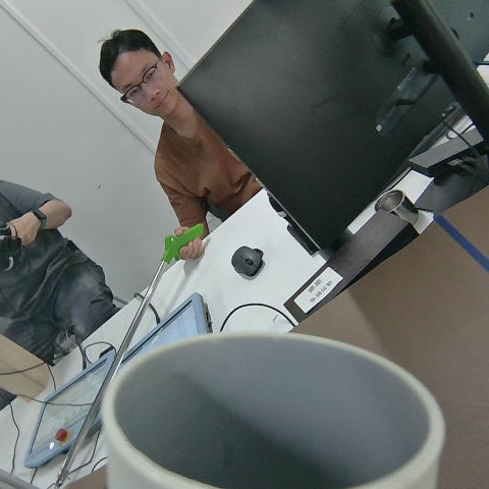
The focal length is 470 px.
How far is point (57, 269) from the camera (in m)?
1.481
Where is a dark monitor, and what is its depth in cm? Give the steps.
Location: (300, 87)
Edge pixels: (246, 163), (400, 30)
Size in pixels = sqrt((400 - 246)^2 + (163 - 30)^2) = 203 px
Physical size ≈ 25.7 cm
Distance = focal length * physical size / size in pixels = 470 * 25.7 / 203 = 59.5 cm
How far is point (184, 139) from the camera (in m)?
1.286
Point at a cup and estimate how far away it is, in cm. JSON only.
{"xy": [248, 410], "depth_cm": 15.7}
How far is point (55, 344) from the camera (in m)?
1.405
